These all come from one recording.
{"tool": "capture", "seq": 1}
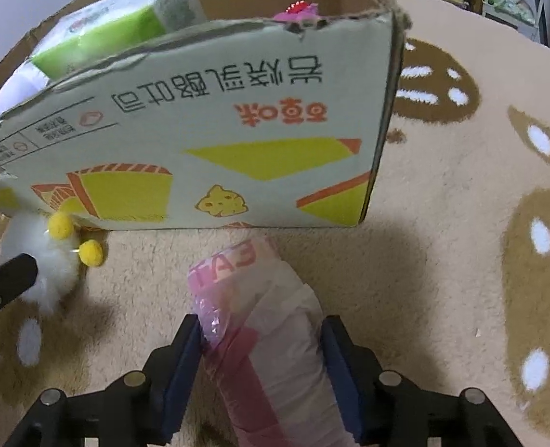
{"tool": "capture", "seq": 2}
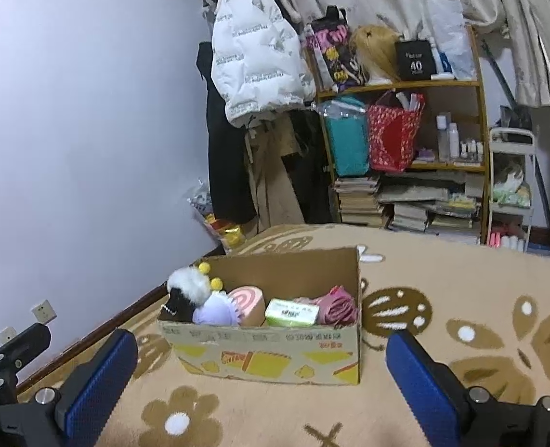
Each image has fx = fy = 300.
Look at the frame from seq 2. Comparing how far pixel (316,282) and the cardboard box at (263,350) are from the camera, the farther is pixel (316,282).
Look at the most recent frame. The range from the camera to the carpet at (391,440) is 229 mm.
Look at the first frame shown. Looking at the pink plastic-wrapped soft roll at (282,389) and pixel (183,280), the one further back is pixel (183,280).
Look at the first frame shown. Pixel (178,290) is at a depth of 146 mm.
